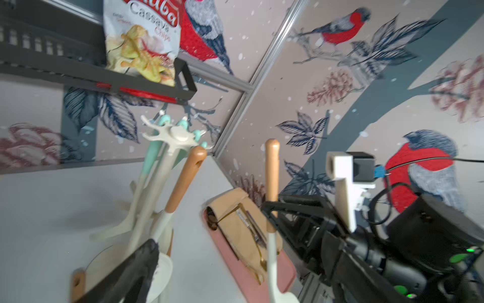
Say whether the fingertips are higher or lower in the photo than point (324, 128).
lower
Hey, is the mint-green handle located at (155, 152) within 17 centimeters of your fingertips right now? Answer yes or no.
no
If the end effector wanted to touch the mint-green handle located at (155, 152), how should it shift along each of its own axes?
13.5 centimeters left, 3.8 centimeters down, 17.4 centimeters forward
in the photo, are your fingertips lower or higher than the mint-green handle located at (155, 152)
lower
